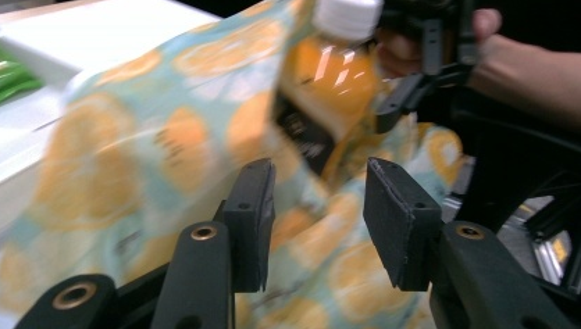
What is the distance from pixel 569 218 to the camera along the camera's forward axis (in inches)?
46.41

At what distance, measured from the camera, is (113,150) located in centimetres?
13.2

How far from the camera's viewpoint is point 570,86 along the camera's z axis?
32.0 centimetres

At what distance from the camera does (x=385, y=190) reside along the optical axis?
0.281ft

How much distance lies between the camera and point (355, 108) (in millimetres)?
161

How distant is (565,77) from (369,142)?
10.81 inches

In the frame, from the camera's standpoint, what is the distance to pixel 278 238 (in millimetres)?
163

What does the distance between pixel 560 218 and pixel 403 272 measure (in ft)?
5.084

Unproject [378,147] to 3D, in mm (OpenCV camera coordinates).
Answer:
(62, -12, 211)

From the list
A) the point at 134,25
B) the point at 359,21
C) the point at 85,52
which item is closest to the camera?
the point at 359,21

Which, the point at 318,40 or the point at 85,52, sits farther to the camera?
the point at 85,52

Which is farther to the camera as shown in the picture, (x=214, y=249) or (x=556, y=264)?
(x=556, y=264)

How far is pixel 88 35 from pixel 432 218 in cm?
48.8

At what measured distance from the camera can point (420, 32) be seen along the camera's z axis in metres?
0.217

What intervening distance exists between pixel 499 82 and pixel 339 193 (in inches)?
11.34

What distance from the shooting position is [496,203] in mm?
431

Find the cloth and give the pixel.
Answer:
[168,157]

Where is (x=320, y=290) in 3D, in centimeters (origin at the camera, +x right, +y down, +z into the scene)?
(1.6, 6.6, 15.7)
